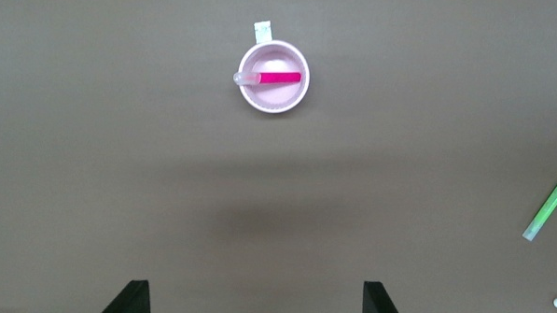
**Question:** what correction lines the end effector up with the pink cup? horizontal and vertical
(in meters) A rough figure will do.
**Answer:** 0.00 meters right; 0.17 meters up

**Question:** How much farther forward along the tool axis is the pink cup than the fingertips? (in meters) A rough figure will do.
**Answer:** approximately 0.37 meters

